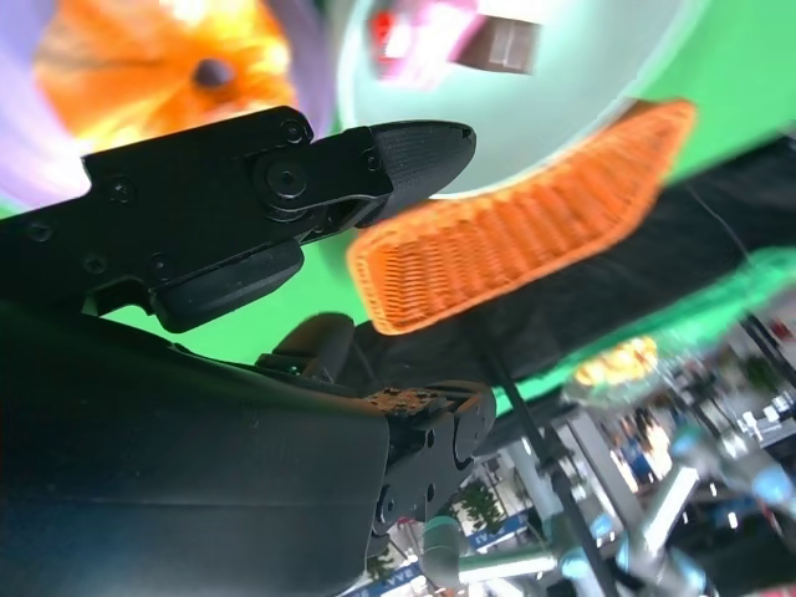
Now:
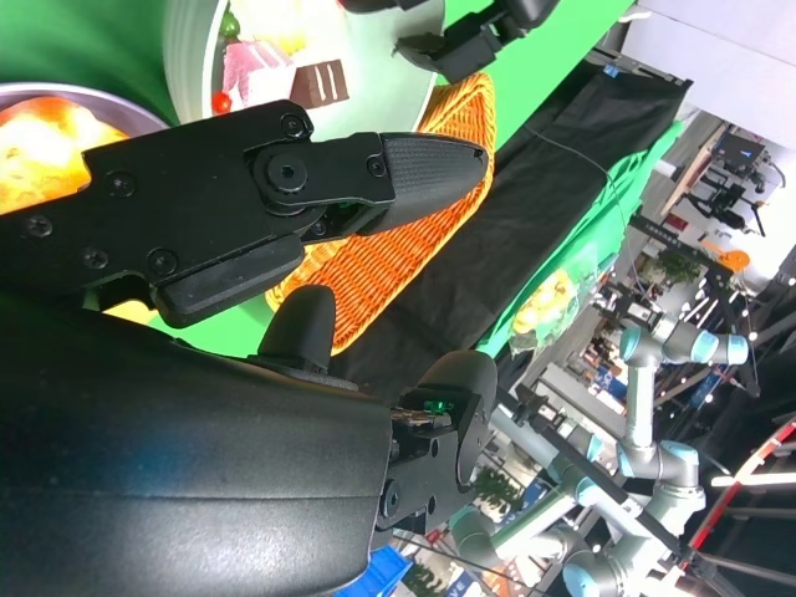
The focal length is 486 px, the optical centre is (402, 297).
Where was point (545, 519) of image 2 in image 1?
[520, 567]
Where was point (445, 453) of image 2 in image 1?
on the gripper
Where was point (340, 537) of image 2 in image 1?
moved
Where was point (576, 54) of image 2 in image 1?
[785, 117]
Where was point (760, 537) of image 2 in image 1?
out of view
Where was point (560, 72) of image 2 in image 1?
[756, 131]
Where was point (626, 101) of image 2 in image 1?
out of view
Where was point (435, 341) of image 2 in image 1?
[491, 354]
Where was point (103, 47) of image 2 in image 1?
out of view
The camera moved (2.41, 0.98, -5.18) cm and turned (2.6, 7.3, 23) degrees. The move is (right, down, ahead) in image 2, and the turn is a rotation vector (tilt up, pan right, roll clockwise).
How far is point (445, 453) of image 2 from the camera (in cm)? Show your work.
Same point in image 1: it moves with the camera, so can't triangulate
Estimated depth ≈ 11.0 cm
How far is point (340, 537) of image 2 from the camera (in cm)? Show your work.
Same point in image 1: it moved, so can't triangulate
Estimated depth ≈ 7.4 cm
